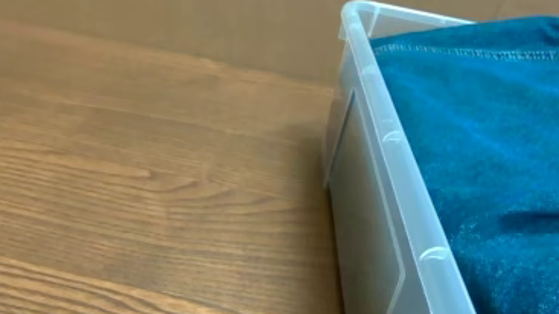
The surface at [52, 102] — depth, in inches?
Approximately 17.6 in.
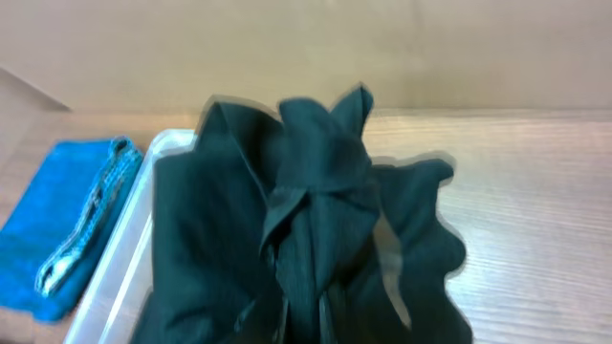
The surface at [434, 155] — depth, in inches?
Approximately 17.8 in.
